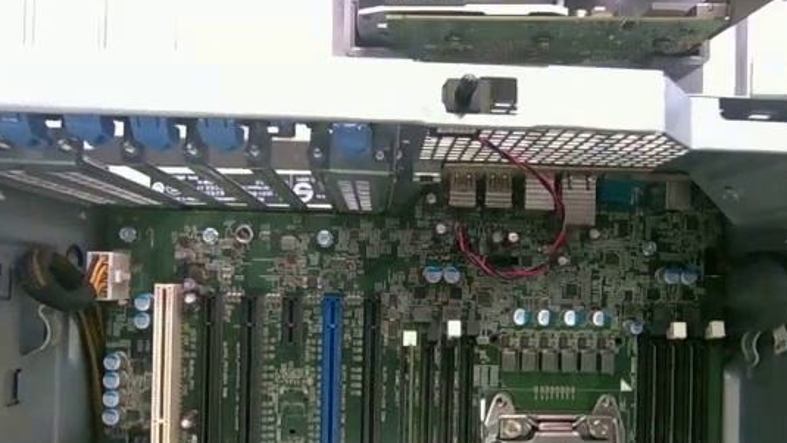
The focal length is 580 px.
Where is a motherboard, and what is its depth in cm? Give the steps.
Location: (305, 362)
Edge pixels: (104, 401), (720, 378)
Size in the image = √((720 - 104)² + (401 - 378)²) = 616 px
Actual size ≈ 31.7 cm
Distance from the camera = focal length · actual size / size in the image = 580 · 31.7 / 616 = 29.8 cm
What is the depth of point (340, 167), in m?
0.191
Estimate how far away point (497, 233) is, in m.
0.292
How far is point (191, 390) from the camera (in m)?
0.295
